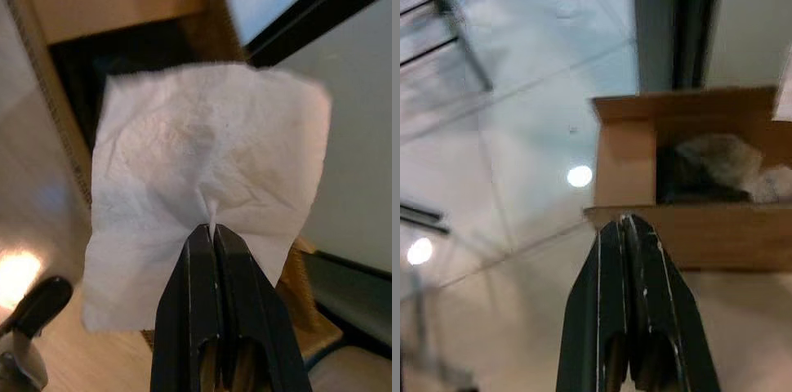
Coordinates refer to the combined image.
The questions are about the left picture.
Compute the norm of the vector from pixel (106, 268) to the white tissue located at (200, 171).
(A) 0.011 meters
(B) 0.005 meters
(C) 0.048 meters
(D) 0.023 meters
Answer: C
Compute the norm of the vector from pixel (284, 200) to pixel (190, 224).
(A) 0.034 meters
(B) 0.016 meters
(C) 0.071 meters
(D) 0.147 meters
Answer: A
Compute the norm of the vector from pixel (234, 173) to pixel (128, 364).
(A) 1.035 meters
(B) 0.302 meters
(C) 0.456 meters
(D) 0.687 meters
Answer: D
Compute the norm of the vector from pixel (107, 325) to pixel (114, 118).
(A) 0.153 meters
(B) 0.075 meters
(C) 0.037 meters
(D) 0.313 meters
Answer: B
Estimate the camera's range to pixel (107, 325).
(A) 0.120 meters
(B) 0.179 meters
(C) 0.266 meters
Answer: A
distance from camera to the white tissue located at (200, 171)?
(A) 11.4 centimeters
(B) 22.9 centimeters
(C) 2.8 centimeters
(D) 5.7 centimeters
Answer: A
